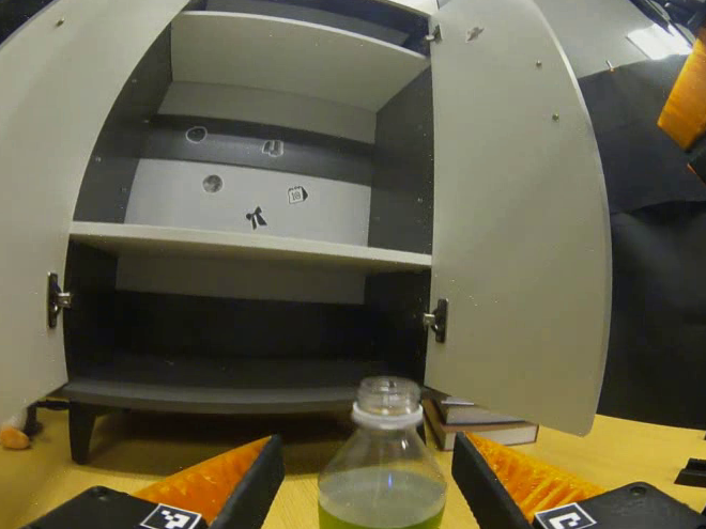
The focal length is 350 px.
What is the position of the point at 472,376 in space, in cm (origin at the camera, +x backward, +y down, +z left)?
(-34.6, 14.1, -13.3)

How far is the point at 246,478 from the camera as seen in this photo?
0.310 ft

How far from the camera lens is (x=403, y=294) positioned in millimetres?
508

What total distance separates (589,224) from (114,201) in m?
0.616

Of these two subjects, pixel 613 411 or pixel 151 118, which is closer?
pixel 151 118

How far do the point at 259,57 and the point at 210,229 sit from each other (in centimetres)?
38.5

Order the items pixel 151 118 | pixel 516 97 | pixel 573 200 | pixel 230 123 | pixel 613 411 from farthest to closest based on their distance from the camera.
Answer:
1. pixel 613 411
2. pixel 230 123
3. pixel 151 118
4. pixel 516 97
5. pixel 573 200

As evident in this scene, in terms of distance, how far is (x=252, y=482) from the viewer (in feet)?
0.312

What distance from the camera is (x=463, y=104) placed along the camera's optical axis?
41.5cm

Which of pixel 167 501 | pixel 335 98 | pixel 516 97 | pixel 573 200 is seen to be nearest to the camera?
pixel 167 501

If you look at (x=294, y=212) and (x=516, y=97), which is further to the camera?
(x=294, y=212)

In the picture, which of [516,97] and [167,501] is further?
[516,97]

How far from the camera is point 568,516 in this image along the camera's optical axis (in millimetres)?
53

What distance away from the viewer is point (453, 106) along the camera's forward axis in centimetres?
43.9

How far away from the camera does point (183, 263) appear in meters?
0.527

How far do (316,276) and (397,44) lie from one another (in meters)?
0.625

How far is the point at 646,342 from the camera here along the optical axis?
742 millimetres

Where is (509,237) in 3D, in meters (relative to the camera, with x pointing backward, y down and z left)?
(-0.329, -0.034, -0.162)

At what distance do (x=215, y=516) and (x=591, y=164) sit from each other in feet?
1.170

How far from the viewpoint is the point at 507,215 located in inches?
13.12

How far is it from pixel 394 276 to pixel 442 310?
0.144m

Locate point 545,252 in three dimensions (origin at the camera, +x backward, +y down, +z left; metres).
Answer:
(-0.284, -0.016, -0.179)

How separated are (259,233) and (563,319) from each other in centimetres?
52.1
